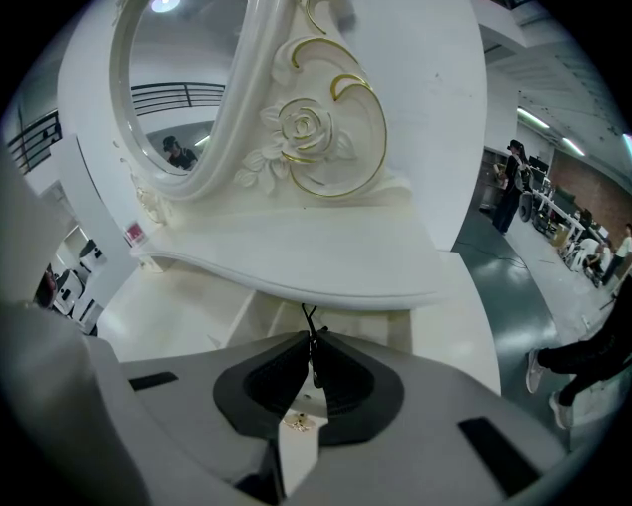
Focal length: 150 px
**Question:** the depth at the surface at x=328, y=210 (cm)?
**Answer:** Relative to the camera, the surface at x=328, y=210 sits at a depth of 19.0 centimetres.

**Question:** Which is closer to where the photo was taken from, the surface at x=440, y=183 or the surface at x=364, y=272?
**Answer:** In the depth comparison of the surface at x=440, y=183 and the surface at x=364, y=272, the closer one is the surface at x=364, y=272.

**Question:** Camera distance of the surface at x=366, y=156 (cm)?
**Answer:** The range from the camera to the surface at x=366, y=156 is 13.7 centimetres.

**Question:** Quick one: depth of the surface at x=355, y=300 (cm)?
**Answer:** The estimated depth of the surface at x=355, y=300 from the camera is 9.5 centimetres.

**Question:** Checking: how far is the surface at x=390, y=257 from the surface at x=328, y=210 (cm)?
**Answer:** As the crow flies, the surface at x=390, y=257 to the surface at x=328, y=210 is 10.5 centimetres.

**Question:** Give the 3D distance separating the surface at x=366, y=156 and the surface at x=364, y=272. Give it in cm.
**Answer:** The estimated distance from the surface at x=364, y=272 to the surface at x=366, y=156 is 12.0 centimetres.

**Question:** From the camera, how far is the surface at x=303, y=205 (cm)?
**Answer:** The depth of the surface at x=303, y=205 is 20.1 centimetres.

